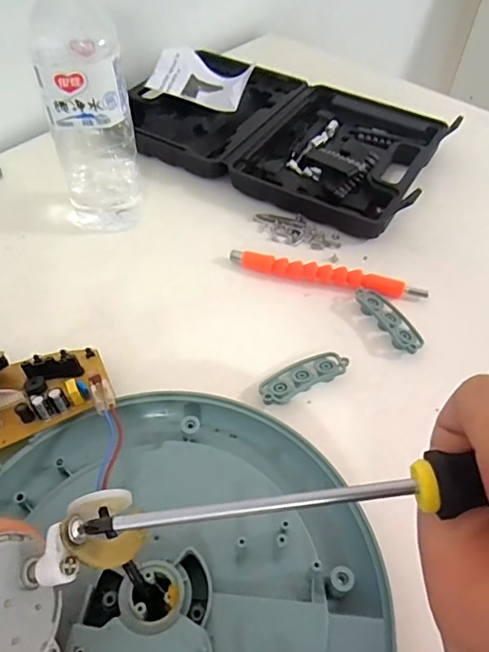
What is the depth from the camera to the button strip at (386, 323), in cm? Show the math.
Opposite edges: (360, 289), (417, 351)
True size across the view ~ 6.9 cm
Apparent size = sqrt((417 - 360)**2 + (351 - 289)**2) = 84 px
Focal length ~ 510 px
Distance = focal length * true size / apparent size = 510 * 6.9 / 84 = 41.9 cm
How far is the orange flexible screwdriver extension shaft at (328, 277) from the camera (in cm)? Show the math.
Opposite edges: (229, 257), (428, 294)
True size across the view ~ 17.6 cm
Apparent size = sqrt((428 - 229)**2 + (294 - 257)**2) = 202 px
Distance = focal length * true size / apparent size = 510 * 17.6 / 202 = 44.4 cm
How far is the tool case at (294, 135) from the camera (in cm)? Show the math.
Opposite edges: (130, 91), (427, 164)
True size across the view ~ 33.8 cm
Apparent size = sqrt((427 - 130)**2 + (164 - 91)**2) = 306 px
Distance = focal length * true size / apparent size = 510 * 33.8 / 306 = 56.3 cm
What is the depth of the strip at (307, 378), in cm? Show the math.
Opposite edges: (262, 401), (347, 358)
True size across the view ~ 7.0 cm
Apparent size = sqrt((347 - 262)**2 + (401 - 358)**2) = 95 px
Distance = focal length * true size / apparent size = 510 * 7.0 / 95 = 37.6 cm
